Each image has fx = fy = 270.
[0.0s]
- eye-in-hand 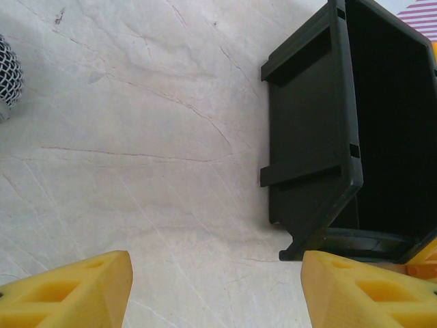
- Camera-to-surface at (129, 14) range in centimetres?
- About 18.4 centimeters.
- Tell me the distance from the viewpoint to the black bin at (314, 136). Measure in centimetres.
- About 16.7 centimeters.
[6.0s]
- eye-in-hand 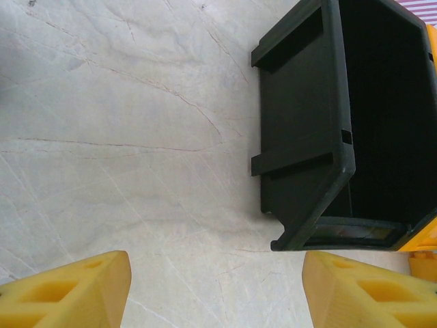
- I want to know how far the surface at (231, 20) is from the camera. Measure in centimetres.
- About 22.2 centimeters.
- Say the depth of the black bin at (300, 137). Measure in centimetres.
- About 16.4 centimeters.
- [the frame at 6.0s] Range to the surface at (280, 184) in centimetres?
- About 17.5 centimeters.
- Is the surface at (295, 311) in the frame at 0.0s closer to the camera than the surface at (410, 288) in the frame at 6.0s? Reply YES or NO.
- NO.
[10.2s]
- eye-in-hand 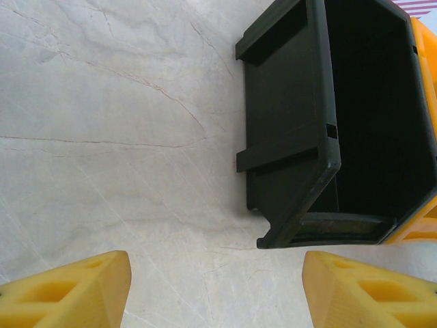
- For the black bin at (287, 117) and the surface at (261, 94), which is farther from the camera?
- The surface at (261, 94).
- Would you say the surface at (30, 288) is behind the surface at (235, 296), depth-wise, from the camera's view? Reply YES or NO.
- NO.
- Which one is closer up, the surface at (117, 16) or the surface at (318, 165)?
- The surface at (318, 165).
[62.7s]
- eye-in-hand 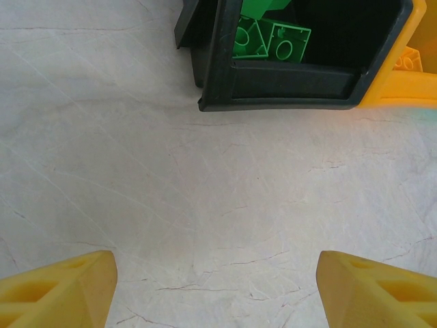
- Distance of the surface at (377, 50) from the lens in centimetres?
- About 16.5 centimeters.
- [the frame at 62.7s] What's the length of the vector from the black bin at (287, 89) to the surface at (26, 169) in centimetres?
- About 14.8 centimeters.
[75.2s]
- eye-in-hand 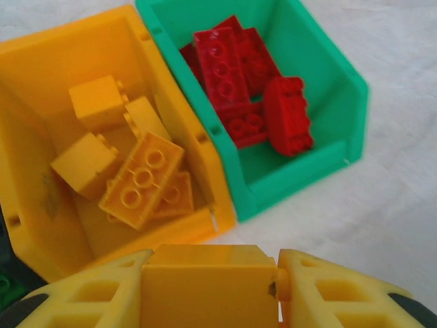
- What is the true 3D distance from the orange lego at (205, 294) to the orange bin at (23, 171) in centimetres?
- About 15.1 centimeters.
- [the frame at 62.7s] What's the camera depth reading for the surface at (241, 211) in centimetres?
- About 17.3 centimeters.
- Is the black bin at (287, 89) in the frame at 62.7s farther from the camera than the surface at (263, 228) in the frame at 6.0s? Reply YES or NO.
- NO.
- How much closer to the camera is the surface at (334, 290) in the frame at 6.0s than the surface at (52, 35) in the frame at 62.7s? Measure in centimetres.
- 7.8 centimeters.
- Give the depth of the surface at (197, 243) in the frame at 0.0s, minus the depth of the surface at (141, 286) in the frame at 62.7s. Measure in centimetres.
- 2.6 centimeters.
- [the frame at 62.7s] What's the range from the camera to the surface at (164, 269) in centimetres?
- About 14.8 centimeters.
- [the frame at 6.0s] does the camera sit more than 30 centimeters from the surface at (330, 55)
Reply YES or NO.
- NO.
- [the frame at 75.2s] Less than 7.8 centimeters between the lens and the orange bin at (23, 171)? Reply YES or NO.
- NO.
